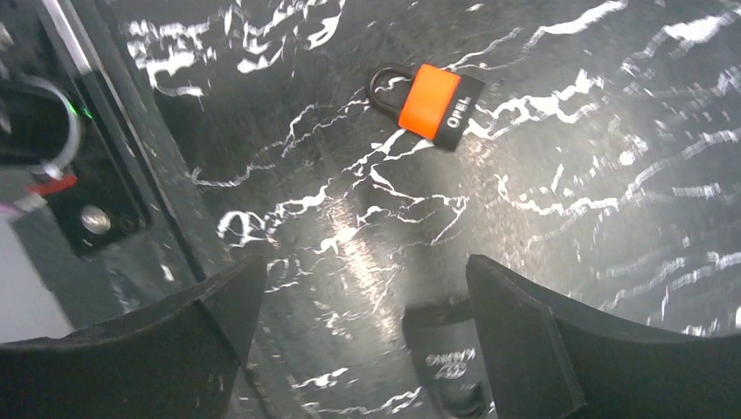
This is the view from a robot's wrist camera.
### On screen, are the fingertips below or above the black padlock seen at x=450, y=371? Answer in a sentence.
The fingertips appear above the black padlock seen at x=450, y=371 in the photo.

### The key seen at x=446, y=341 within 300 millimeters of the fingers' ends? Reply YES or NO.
YES

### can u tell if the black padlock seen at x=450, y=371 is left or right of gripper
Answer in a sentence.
With respect to the fingers, the black padlock seen at x=450, y=371 is located on the right.

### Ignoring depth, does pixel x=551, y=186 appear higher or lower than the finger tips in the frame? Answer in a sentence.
Pixel x=551, y=186 is higher in the frame.

